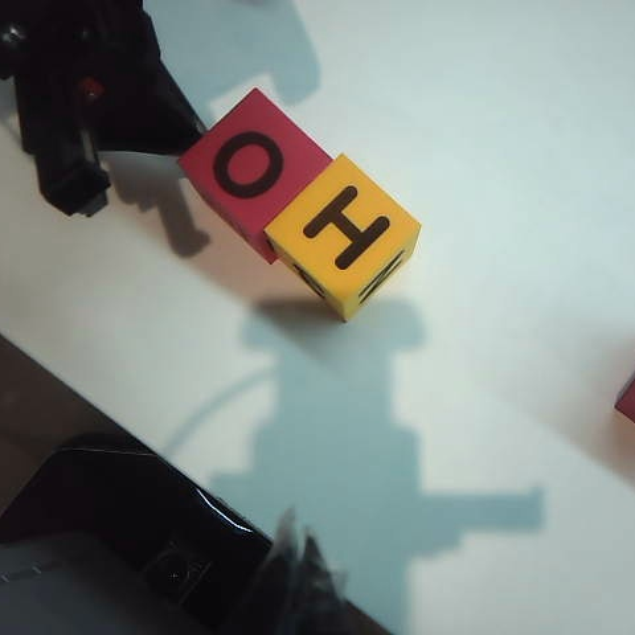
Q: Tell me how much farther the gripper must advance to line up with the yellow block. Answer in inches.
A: Something like 6.9 in.
